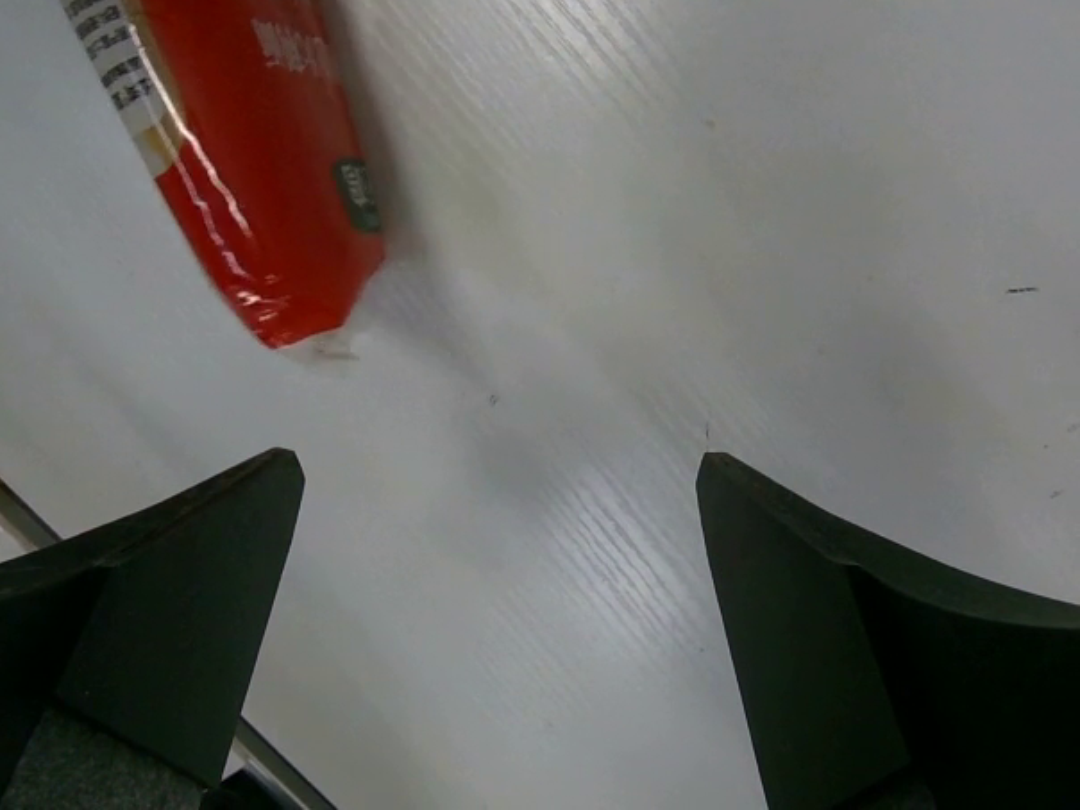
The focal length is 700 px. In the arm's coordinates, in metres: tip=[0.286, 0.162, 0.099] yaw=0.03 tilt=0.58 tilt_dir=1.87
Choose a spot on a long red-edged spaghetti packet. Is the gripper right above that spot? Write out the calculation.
Long red-edged spaghetti packet: at (208, 45)
Going straight down, the gripper lands at: (552, 356)
Error right in the image ≈ -0.072 m
Error up in the image ≈ 0.087 m
Image right, in the arm's axes = (cos(yaw), sin(yaw)) = (cos(0.03), sin(0.03)) = (1.000, 0.030)
Image up, in the arm's axes = (-sin(yaw), cos(yaw)) = (-0.030, 1.000)
Move = error right · image right + error up · image up = -0.072 · (1.000, 0.030) + 0.087 · (-0.030, 1.000) = (-0.075, 0.085) m
Target = tip + move = (0.286, 0.162) + (-0.075, 0.085) = (0.211, 0.247) m
Distance to move = √((-0.075)² + 0.085²) = 0.113 m
Lined up (within 0.02 m)? 0.113 ≥ 0.02, so no
